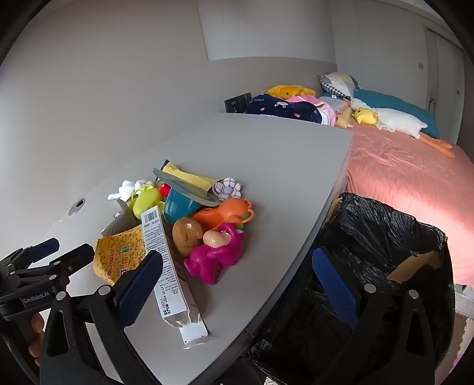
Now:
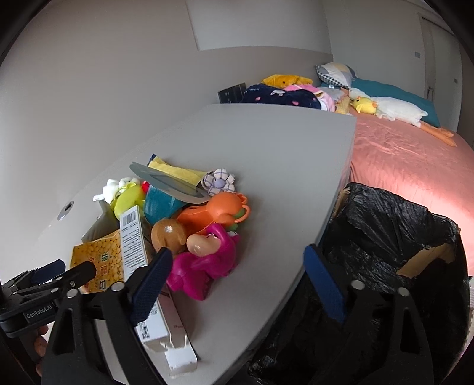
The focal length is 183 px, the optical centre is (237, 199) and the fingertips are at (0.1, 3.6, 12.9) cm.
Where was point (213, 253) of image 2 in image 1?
[225, 245]
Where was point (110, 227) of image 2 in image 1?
[129, 224]
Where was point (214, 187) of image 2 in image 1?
[223, 193]
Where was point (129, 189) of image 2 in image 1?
[146, 191]
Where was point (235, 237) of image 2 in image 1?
[242, 234]
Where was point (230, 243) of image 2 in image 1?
[238, 238]
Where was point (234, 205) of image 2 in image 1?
[241, 208]
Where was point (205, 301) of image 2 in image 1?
[216, 285]
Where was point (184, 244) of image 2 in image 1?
[201, 238]
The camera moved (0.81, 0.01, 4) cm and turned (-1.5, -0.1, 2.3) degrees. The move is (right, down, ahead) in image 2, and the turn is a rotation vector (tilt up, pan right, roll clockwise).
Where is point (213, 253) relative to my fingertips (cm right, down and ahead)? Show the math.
Match in image 1: (225, 245)
Lens distortion: small
Corrected for the turn = (225, 245) rotated by (1.5, 0.1, -2.3) degrees = (227, 240)
Disparity in x = 227 - 213 = 14 px
Pixels from centre = 227 - 237 = -10 px
Depth = (focal length * move right - pixels from centre * move ahead) / disparity = (183 * 0.81 - (-10) * 4) / 14 = (148.23 - (-40)) / 14 = 188.23 / 14 = 13.4 cm
Right of the camera ≈ -1.8 cm
Down from the camera ≈ 4.1 cm
From the fingertips = (right, down, depth) - fingertips = (-1.8, 4.1, 13.4) - (0.1, 3.6, 12.9) = (-1.9, 0.5, 0.5) cm
Between the fingers? yes
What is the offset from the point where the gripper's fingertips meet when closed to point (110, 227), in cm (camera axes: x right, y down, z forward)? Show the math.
Match in image 1: (129, 224)
Lens distortion: too large to triangulate
Estimated depth ≈ 19.2 cm
Right of the camera ≈ -16.6 cm
Down from the camera ≈ 3.7 cm
From the fingertips = (right, down, depth) - fingertips = (-16.6, 3.7, 19.2) - (0.1, 3.6, 12.9) = (-16.7, 0.1, 6.3) cm
Between the fingers? no
